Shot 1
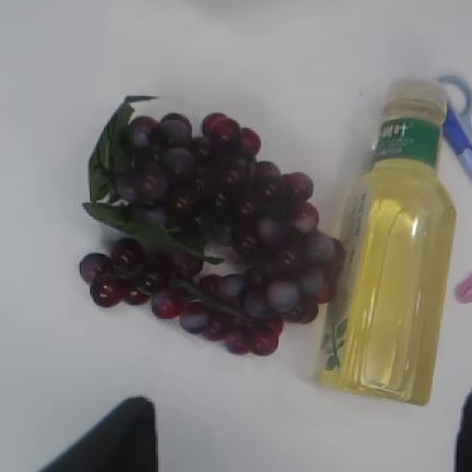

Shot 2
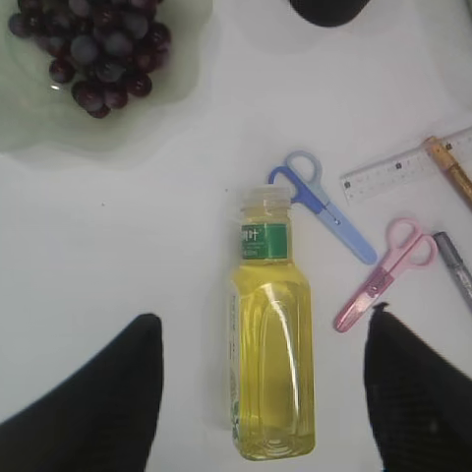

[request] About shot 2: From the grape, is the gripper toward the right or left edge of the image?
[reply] Right
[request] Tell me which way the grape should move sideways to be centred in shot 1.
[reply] Right
